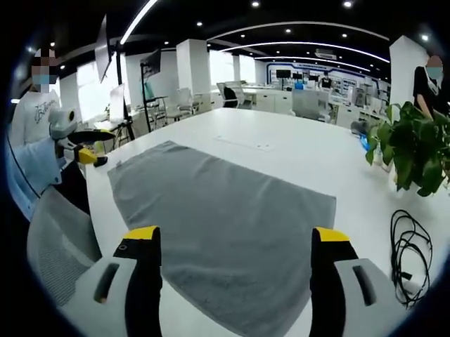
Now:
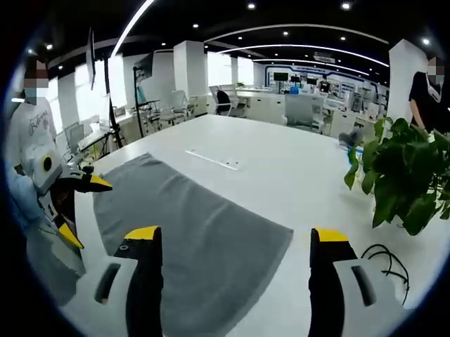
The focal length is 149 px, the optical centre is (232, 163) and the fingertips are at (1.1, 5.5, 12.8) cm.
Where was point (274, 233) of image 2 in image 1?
[320, 201]
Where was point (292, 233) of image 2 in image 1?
[335, 200]
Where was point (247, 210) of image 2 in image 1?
[290, 183]
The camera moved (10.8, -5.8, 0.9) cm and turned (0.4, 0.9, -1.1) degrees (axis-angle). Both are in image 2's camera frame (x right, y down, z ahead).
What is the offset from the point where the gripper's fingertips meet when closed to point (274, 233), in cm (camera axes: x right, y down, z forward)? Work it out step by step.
Match in image 1: (320, 201)
Lens distortion: too large to triangulate
Depth ≈ 28.8 cm
Right of the camera ≈ 9.2 cm
Down from the camera ≈ 15.3 cm
From the fingertips = (right, down, depth) - fingertips = (9.2, 15.3, 28.8) - (1.1, 5.5, 12.8) = (8.1, 9.8, 16.0) cm
Would closing now pinch that exact spot? no
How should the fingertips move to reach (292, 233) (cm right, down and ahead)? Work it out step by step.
Match in image 1: (335, 200)
Lens distortion: too large to triangulate
Depth ≈ 28.4 cm
Right of the camera ≈ 13.2 cm
Down from the camera ≈ 15.5 cm
From the fingertips = (right, down, depth) - fingertips = (13.2, 15.5, 28.4) - (1.1, 5.5, 12.8) = (12.1, 10.0, 15.6) cm
Would closing now pinch that exact spot? no
